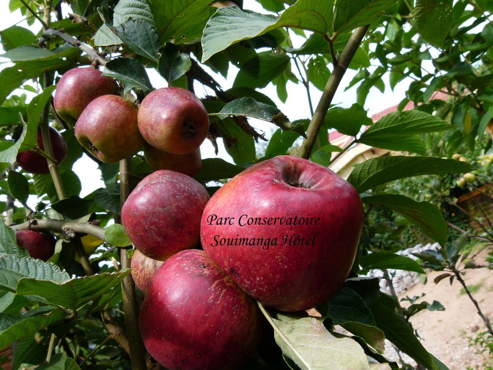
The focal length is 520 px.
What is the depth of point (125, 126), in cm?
37.8
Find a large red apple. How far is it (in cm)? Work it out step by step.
Pixel: (285, 231)
Edge pixels: (202, 219), (357, 242)
Size in the image = sqrt((357 - 202)**2 + (242 - 219)**2) = 157 px
Physical size ~ 9.1 cm
Distance = focal length * physical size / size in the image = 520 * 9.1 / 157 = 30.1 cm
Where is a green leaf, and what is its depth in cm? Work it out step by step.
Pixel: (401, 169)
Edge pixels: (349, 175), (471, 166)
Size in the image = sqrt((471 - 349)**2 + (175 - 166)**2) = 122 px
Physical size ~ 9.2 cm
Distance = focal length * physical size / size in the image = 520 * 9.2 / 122 = 39.2 cm
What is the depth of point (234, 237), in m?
0.308
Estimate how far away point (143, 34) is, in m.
0.398
